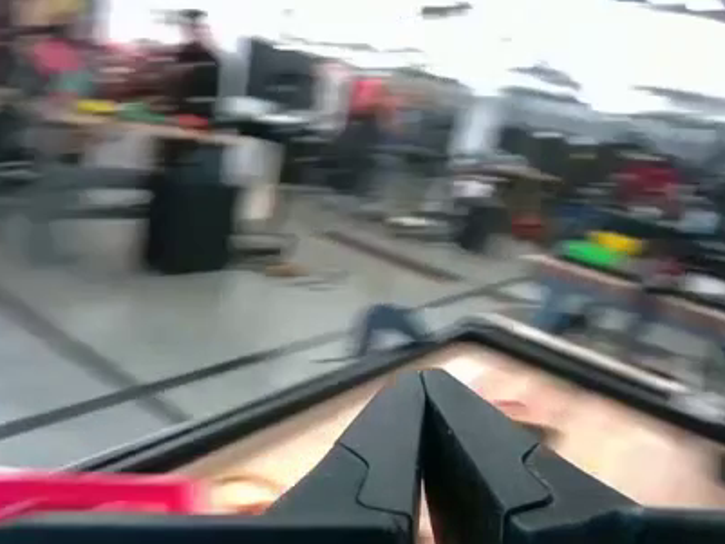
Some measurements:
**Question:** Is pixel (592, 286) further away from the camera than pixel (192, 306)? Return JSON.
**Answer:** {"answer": false}

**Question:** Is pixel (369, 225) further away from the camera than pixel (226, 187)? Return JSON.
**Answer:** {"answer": true}

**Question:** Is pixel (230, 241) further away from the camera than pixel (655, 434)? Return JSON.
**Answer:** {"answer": true}

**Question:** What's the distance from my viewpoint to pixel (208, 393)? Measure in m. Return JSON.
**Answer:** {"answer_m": 2.34}

